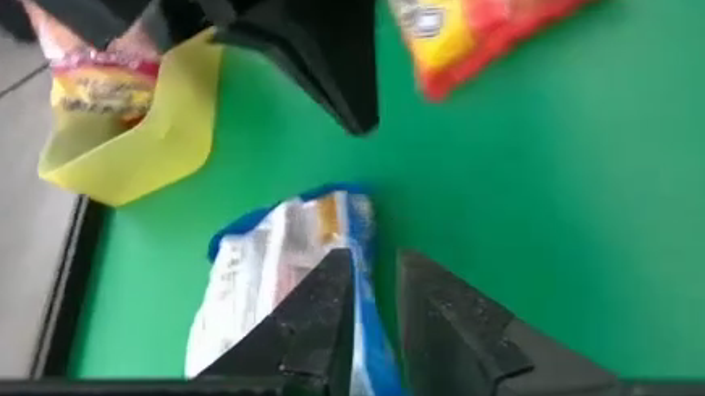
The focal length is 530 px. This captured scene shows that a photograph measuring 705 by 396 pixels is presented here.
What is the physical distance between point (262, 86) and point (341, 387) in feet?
1.205

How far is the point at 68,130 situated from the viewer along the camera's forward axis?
42.3 centimetres

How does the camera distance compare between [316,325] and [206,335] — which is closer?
[316,325]

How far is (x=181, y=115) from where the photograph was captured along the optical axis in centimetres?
37.2

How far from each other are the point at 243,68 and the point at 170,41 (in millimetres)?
200

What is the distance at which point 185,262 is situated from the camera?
360 mm

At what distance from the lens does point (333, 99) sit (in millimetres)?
223

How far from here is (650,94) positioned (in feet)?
0.826

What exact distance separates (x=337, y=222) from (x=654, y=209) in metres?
0.145

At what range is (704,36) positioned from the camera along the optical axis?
253 mm

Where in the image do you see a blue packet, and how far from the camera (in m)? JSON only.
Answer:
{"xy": [256, 277], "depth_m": 0.268}

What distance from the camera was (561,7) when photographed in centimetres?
29.3

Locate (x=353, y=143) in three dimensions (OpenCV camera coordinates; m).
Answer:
(0.000, -0.035, 0.335)

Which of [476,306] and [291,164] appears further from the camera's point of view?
[291,164]

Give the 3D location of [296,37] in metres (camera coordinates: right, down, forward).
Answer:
(-0.022, -0.064, 0.205)

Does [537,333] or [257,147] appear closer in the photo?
[537,333]

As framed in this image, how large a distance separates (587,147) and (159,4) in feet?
0.695

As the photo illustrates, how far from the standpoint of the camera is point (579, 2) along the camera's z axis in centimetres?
29.9
